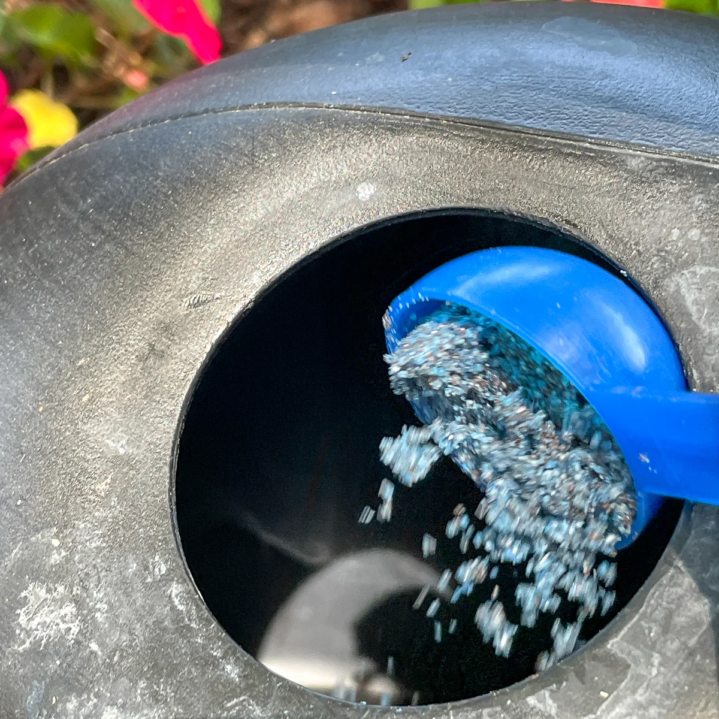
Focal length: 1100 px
**Question:** depth from camera for the green leaf located at (56,32)
Reply in plain English.
**Answer:** The green leaf located at (56,32) has a depth from the camera of 353 millimetres.

**Question:** Please compute the straight-line distance between the yellow flower located at (44,118) and the green leaf located at (56,32). Reply in plain English.
**Answer:** Straight-line distance, the yellow flower located at (44,118) to the green leaf located at (56,32): 32 millimetres.

**Question:** What depth does the camera see the yellow flower located at (44,118) at? Reply in plain English.
**Answer:** The distance between the camera and the yellow flower located at (44,118) comes out to 373 millimetres.

**Question:** Estimate the distance between the camera and the surface at (528,295). Reply in plain English.
**Answer:** The surface at (528,295) lies at roughly 239 millimetres from the camera.

**Question:** Distance of the surface at (571,574) from the lens? Reply in plain English.
**Answer:** The surface at (571,574) lies at roughly 255 millimetres from the camera.

**Question:** Depth estimate for the surface at (204,491), please. Reply in plain English.
**Answer:** The distance between the camera and the surface at (204,491) comes out to 254 millimetres.

**Question:** Need depth of the surface at (417,54) from the camera. Reply in plain English.
**Answer:** Seen from the camera, the surface at (417,54) lies at a depth of 255 millimetres.

